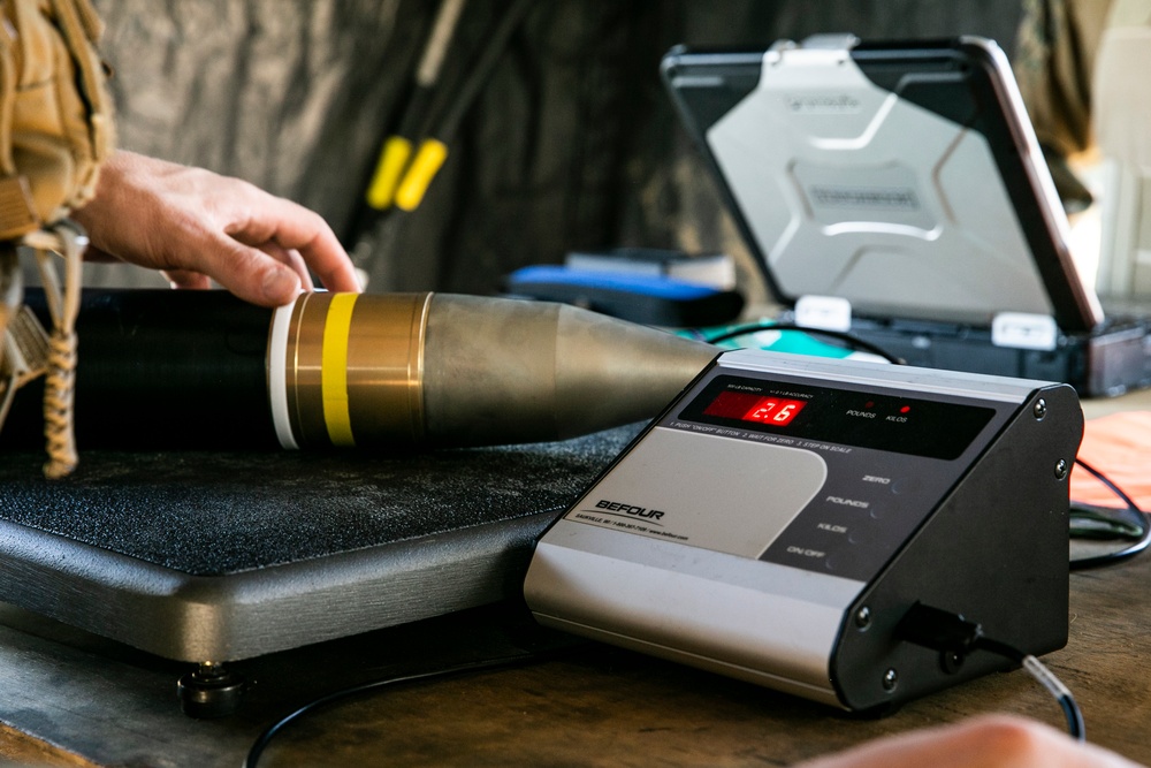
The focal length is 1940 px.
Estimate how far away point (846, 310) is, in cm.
151.6
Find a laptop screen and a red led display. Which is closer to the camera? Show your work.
Laptop screen: pixel (887, 177), depth ≈ 137.6 cm
Red led display: pixel (755, 408), depth ≈ 74.2 cm
Comparison: 74.2 < 137.6
Closer to the camera: red led display
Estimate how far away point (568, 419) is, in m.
0.836
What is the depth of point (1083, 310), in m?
1.327
